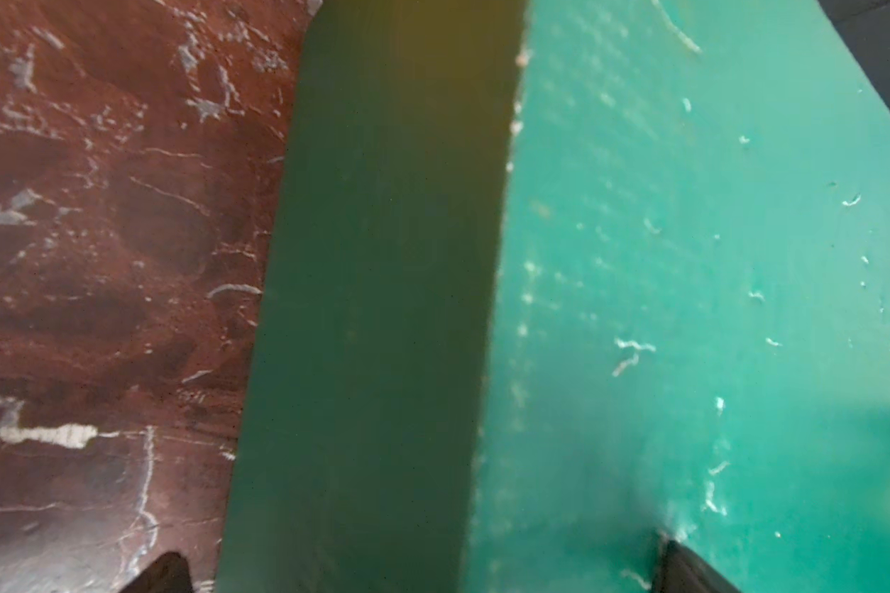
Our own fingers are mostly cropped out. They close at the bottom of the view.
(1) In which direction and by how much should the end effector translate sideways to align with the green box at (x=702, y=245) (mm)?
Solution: I'd say 59 millimetres right.
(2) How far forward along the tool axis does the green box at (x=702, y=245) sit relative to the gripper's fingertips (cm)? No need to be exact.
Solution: Roughly 3 centimetres ahead of the tips.
